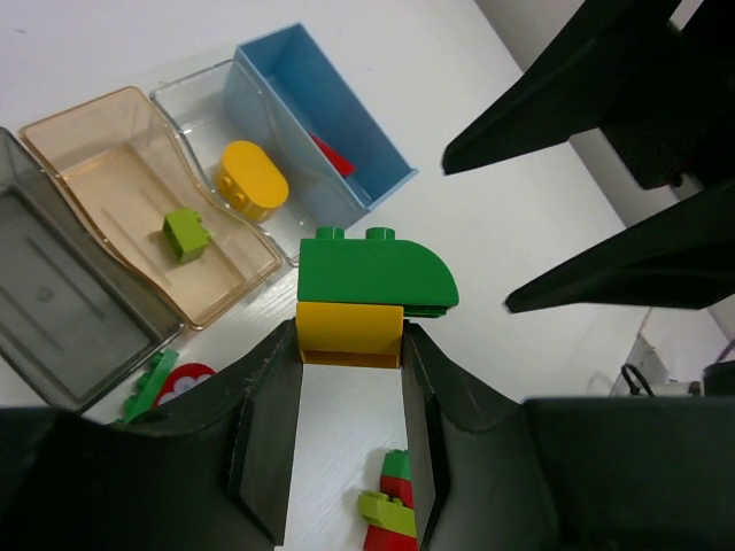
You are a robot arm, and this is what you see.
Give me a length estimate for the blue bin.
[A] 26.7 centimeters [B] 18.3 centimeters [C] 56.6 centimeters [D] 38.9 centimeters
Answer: [B] 18.3 centimeters
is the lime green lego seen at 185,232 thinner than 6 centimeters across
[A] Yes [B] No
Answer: [A] Yes
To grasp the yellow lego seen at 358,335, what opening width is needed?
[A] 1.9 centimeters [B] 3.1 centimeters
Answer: [B] 3.1 centimeters
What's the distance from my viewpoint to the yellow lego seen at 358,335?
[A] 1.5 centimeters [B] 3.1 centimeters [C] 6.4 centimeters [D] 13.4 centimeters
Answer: [D] 13.4 centimeters
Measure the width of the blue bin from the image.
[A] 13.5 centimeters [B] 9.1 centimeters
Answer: [B] 9.1 centimeters
